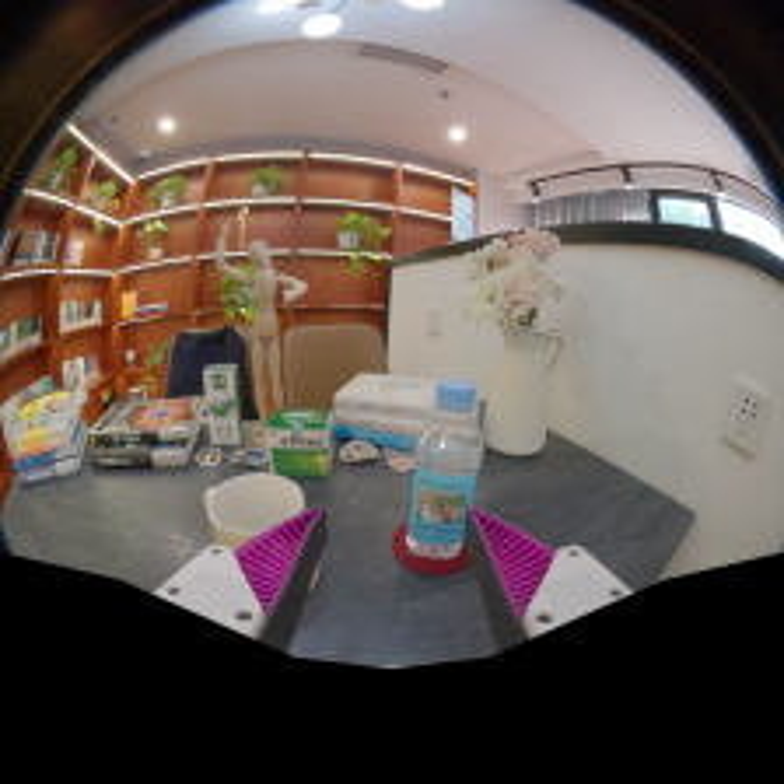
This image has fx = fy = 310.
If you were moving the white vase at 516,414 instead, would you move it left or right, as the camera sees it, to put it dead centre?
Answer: Left.
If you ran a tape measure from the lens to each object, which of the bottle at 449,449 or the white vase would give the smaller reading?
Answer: The bottle.
